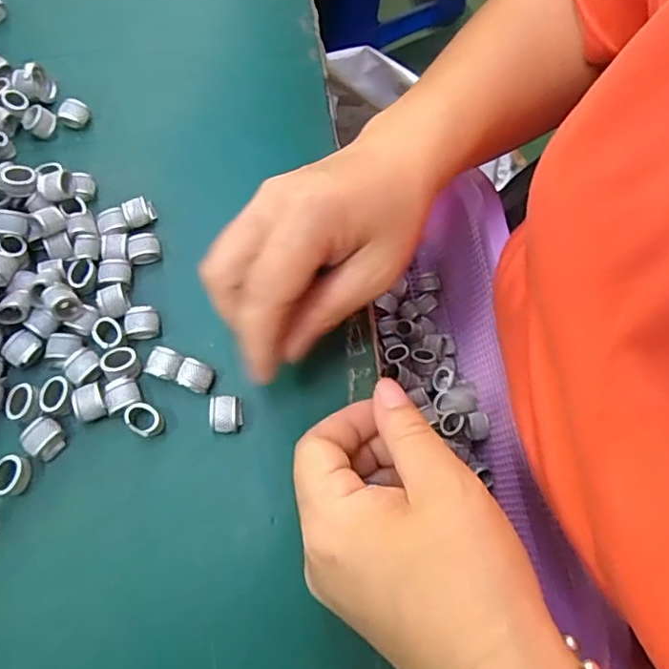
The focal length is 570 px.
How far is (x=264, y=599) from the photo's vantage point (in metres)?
0.256

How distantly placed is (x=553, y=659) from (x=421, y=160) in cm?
18.5

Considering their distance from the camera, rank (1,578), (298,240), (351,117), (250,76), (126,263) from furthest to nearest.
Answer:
(351,117) → (250,76) → (126,263) → (1,578) → (298,240)

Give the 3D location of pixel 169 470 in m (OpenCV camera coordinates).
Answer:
(-0.077, 0.060, 0.268)

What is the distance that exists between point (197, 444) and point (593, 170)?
20.7 cm

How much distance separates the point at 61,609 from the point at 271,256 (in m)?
0.171

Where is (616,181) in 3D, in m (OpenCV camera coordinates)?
(0.101, -0.057, 0.208)

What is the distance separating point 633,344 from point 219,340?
0.600 feet

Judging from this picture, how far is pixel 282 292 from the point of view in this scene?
0.745ft

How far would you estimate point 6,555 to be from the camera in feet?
0.837

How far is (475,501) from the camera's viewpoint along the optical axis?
20.4 cm

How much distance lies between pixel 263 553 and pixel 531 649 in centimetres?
11.8

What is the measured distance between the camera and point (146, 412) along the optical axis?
0.876 ft

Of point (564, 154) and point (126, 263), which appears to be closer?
point (564, 154)

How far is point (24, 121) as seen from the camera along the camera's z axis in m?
0.302

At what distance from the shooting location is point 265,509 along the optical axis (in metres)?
0.268

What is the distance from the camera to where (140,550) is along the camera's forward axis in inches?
10.11

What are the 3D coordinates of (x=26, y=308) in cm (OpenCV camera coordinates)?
(-15.1, -1.4, 27.1)

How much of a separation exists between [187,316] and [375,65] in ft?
1.378

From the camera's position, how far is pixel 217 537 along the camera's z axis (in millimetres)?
261

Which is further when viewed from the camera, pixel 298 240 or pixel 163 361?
pixel 163 361

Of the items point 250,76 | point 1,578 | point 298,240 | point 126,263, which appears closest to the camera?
point 298,240

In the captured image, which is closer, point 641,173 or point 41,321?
point 641,173
